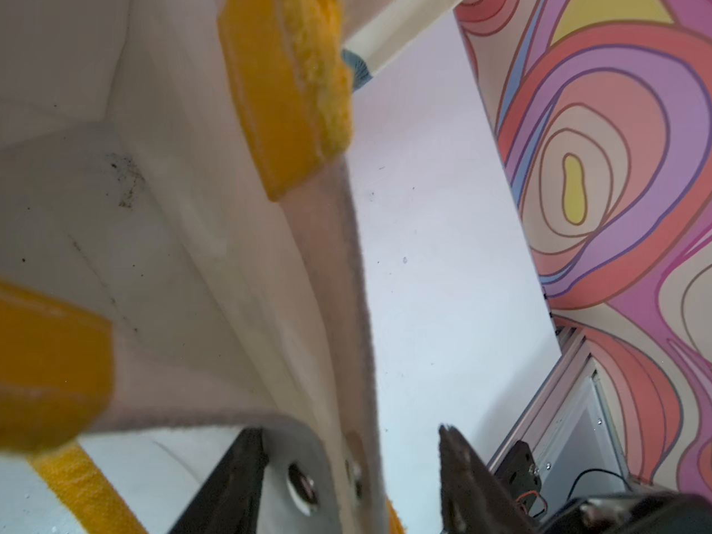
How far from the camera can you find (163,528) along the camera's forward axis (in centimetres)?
25.6

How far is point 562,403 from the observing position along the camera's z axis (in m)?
0.553

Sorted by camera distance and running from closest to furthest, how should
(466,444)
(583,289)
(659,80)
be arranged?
(466,444), (659,80), (583,289)

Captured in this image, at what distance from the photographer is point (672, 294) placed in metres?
0.484

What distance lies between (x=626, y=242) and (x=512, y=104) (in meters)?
0.228

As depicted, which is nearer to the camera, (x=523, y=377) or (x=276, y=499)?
(x=276, y=499)

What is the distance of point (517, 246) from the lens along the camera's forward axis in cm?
50.5

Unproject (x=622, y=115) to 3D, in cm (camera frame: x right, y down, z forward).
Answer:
(31.1, -16.7, 43.3)

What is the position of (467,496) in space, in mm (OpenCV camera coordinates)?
(20, 39, 73)

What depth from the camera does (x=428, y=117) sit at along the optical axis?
414mm

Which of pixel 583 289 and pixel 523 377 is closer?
pixel 523 377

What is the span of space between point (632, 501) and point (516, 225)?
1.356 ft

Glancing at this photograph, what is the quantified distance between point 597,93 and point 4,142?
55.7 cm

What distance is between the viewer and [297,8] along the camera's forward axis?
0.063 metres

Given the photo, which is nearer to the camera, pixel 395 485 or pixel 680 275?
pixel 395 485

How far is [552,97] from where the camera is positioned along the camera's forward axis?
477mm

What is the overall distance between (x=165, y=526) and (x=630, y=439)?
683mm

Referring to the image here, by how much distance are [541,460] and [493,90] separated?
47.7 cm

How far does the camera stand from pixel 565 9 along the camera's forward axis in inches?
16.70

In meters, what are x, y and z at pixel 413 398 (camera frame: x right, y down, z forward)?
(0.058, 0.123, 0.390)

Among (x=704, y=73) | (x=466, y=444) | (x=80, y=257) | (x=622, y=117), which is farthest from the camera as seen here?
(x=622, y=117)

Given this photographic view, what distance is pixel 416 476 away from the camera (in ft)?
1.281

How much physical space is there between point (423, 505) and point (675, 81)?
484 millimetres
